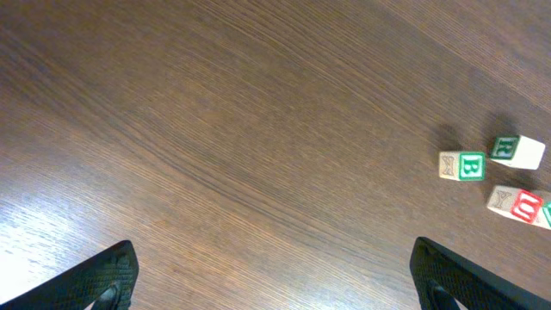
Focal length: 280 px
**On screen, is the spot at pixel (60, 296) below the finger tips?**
Yes.

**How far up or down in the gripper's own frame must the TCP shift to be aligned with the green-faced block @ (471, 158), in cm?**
You'd move 6.1 cm down.

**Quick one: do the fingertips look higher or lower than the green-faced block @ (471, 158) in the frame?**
The fingertips are lower in the frame.

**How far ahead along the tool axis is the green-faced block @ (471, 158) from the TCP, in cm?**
Estimated 19.3 cm.

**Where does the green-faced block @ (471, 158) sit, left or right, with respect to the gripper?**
Looks like right.

